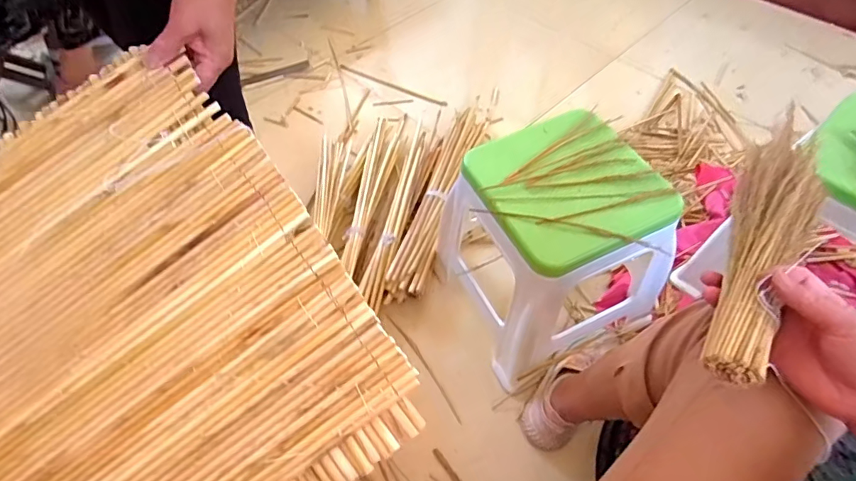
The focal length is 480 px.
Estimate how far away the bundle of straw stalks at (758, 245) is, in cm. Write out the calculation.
Edge pixels: (792, 105), (735, 382)
Physical size ≈ 25.3 cm
Apparent size = √((792 − 735)² + (382 − 105)²) = 283 px
Distance from the camera = focal length × physical size ÷ apparent size = 480 × 25.3 ÷ 283 = 42.9 cm
